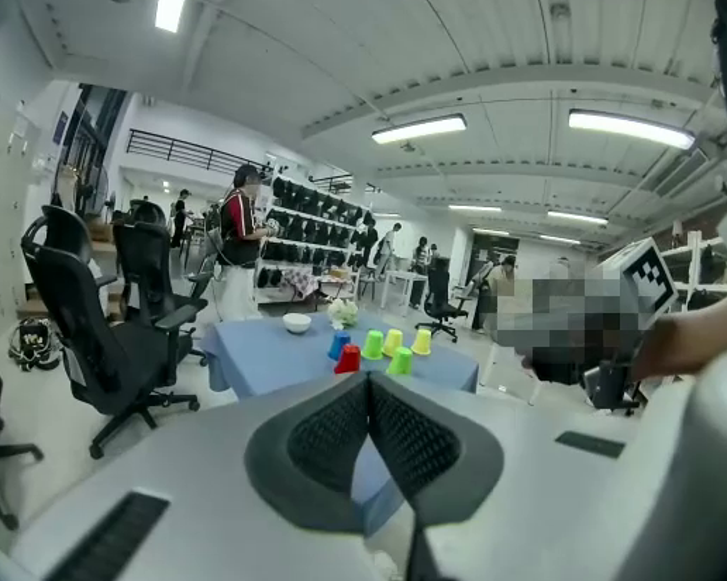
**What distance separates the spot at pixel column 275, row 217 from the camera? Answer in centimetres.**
262.1 cm.

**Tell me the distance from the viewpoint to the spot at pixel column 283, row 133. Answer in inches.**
110.0 in.

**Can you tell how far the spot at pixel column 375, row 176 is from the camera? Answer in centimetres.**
431.4 cm.

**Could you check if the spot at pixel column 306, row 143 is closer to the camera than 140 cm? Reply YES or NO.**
NO.

